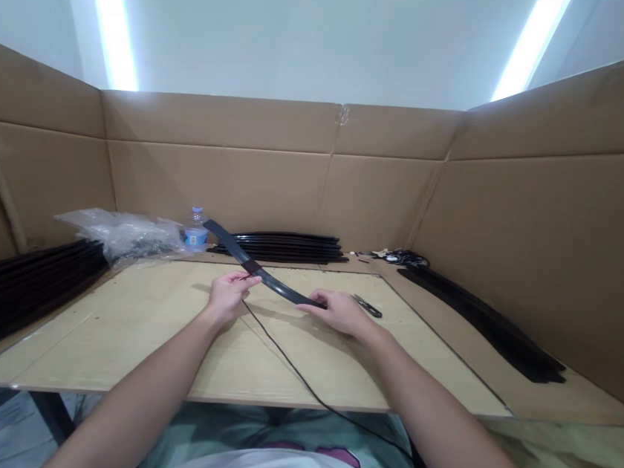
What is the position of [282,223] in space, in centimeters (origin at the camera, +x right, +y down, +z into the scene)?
(-11.0, -5.0, 84.1)

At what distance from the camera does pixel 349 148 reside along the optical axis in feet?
2.469

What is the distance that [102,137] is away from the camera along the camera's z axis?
1.928 feet

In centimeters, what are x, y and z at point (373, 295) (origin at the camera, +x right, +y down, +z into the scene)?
(14.5, 20.2, 64.2)

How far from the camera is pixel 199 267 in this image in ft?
2.085

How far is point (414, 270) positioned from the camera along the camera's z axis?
2.728 feet

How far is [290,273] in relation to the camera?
2.272 feet

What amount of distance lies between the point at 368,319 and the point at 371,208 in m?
0.557

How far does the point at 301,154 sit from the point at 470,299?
2.245ft

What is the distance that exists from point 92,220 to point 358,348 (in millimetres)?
771

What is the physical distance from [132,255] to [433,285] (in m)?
0.858

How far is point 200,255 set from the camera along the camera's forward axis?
692 mm

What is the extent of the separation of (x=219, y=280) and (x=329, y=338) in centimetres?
24.7

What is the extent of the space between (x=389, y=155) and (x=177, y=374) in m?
0.864

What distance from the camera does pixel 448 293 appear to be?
0.701 m

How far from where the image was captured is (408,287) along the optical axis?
0.706 m

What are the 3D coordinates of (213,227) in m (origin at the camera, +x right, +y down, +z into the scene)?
(-0.205, -0.018, 0.457)

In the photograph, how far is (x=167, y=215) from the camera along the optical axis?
29.37 inches
